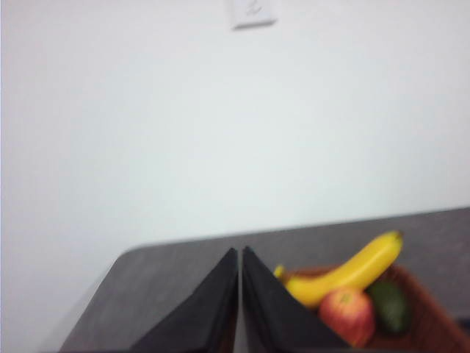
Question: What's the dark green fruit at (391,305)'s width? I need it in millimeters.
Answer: 44

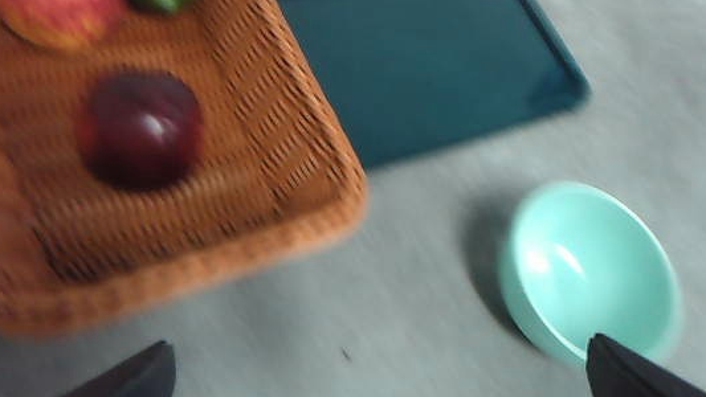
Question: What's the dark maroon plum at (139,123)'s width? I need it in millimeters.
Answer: 62

